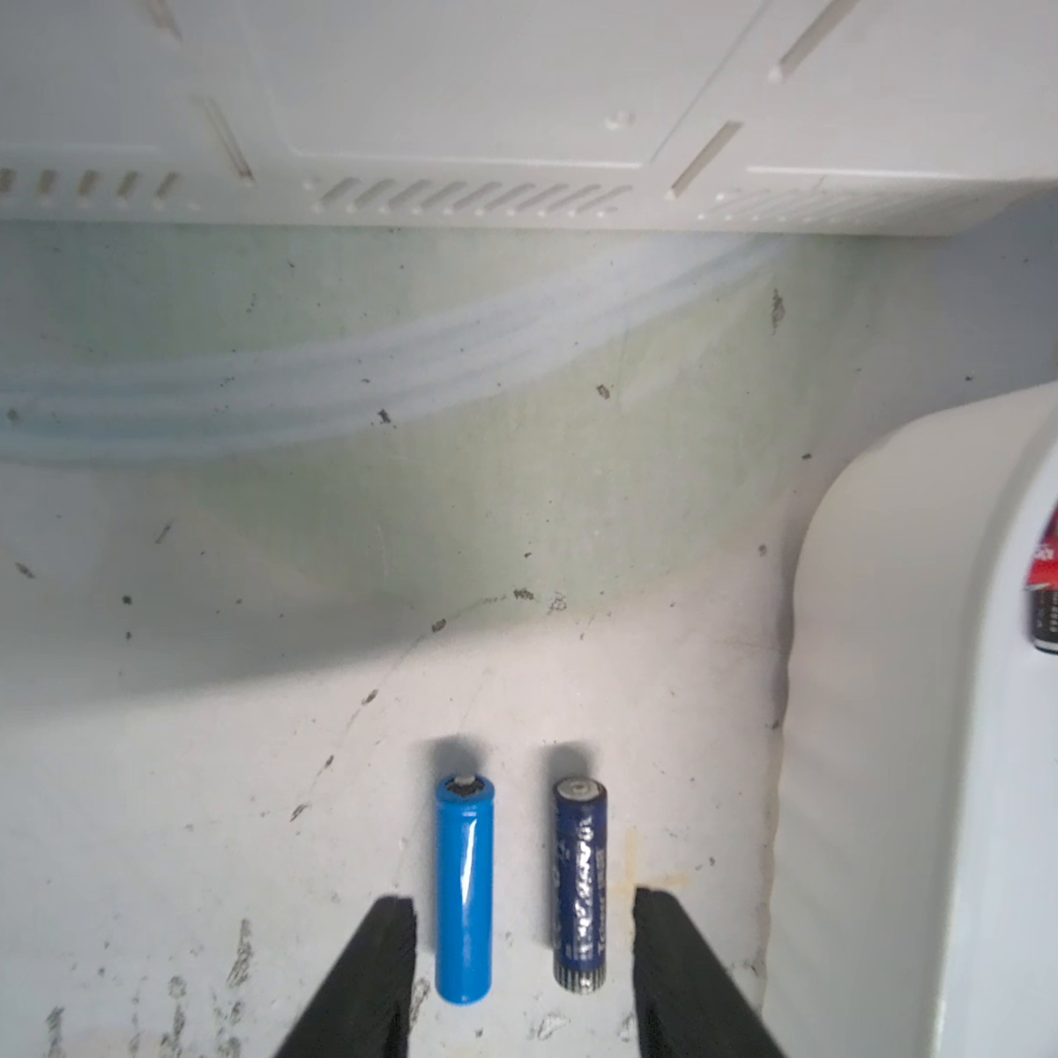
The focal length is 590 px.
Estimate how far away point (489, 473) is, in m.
0.14
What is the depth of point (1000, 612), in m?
0.09
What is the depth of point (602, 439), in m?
0.14
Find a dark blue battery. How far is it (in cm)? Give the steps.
Position in the image: (579, 795)
Endpoints: (580, 778), (580, 992)
Size in the image = 992 − 778 = 214 px
Real size ≈ 5.0 cm
Distance = focal length × real size ÷ size in the image = 590 × 5.0 ÷ 214 = 13.8 cm
